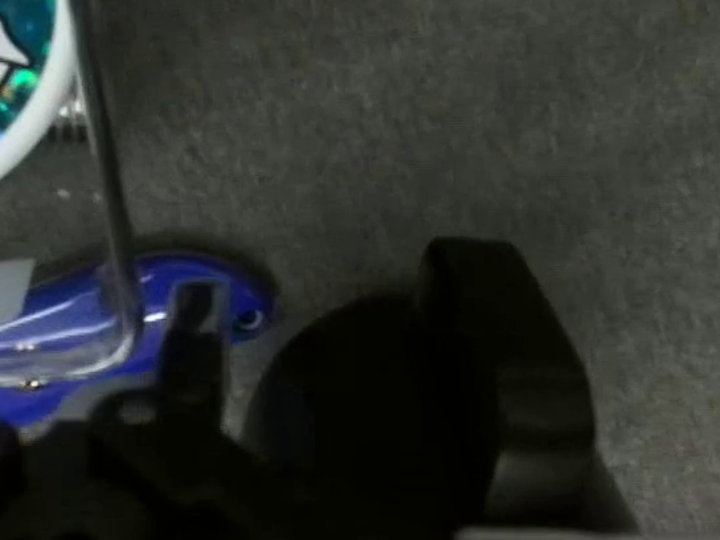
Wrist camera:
(1) Guess how far the point at (197, 294) is from the lens. Use cm.
Solution: 14.8 cm
(2) Roughly how far is the point at (457, 113) from the point at (440, 31) in the actual scene? Use cm.
Solution: 2.0 cm
(3) Quick one: depth of the point at (481, 311)? Use cm.
Solution: 18.0 cm
(4) Estimate how far the point at (346, 453) lies from the point at (481, 311) in the physical scene. Use cm.
Solution: 4.3 cm
(5) Distance of the point at (440, 31) from the lens? Use cm.
Solution: 21.3 cm
(6) What's the camera's distance to the point at (674, 489)? Use cm.
Solution: 29.3 cm
(7) Work out how far the point at (457, 113) is from the camera's viewpoint. Use cm.
Solution: 22.4 cm
(8) Are the camera and the point at (344, 176) separated by more than 10 cm? Return a boolean.
Solution: true
